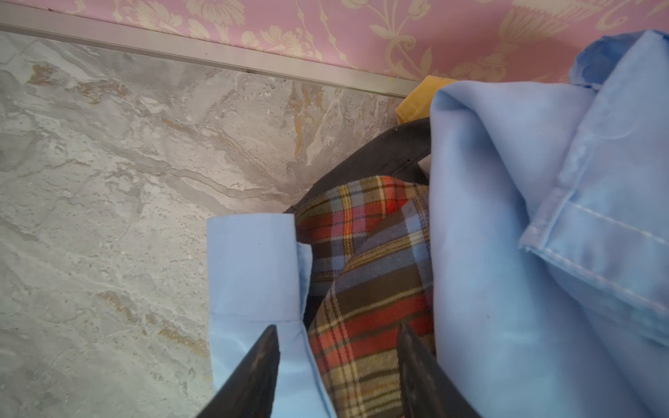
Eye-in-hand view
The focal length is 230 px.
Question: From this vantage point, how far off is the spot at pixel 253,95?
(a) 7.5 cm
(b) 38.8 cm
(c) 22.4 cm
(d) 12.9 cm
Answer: (c)

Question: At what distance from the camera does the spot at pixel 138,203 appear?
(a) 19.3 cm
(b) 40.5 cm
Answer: (a)

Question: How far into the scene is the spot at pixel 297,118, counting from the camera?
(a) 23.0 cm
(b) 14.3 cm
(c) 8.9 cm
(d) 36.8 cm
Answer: (a)

